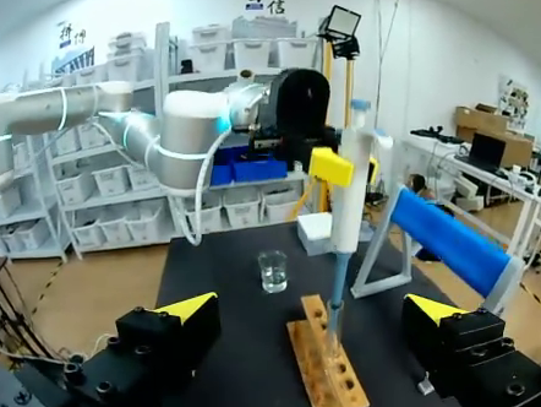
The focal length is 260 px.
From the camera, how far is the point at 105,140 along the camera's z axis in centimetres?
171.5

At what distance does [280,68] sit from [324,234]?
1493mm

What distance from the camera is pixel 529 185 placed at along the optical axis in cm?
106.8

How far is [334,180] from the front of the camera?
0.216 m

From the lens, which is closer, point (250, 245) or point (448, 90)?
point (250, 245)

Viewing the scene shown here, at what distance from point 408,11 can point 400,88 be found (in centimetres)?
100.0

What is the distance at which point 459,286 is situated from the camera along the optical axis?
140.8cm

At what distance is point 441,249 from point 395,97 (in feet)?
8.860

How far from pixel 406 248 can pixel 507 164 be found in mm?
2948

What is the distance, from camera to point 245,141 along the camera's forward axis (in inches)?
96.08

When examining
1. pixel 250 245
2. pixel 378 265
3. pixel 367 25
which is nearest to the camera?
pixel 378 265

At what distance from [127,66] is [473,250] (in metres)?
2.194

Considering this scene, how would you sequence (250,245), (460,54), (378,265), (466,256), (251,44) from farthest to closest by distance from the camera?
(460,54), (251,44), (250,245), (378,265), (466,256)

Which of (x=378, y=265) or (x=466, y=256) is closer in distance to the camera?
(x=466, y=256)

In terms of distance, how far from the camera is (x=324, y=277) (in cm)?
62.7

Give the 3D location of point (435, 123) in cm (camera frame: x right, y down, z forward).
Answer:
(201.3, -103.1, 264.0)

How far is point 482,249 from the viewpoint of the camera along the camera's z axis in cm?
25.8

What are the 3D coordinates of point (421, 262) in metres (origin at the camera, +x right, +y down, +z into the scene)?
(1.162, 0.468, 1.726)

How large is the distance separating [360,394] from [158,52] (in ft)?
6.717

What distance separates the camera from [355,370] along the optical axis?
0.376 metres

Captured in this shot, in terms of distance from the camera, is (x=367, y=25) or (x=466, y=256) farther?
(x=367, y=25)

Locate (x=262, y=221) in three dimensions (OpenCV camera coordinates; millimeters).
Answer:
(-71, 154, 2264)

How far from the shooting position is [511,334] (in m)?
0.905
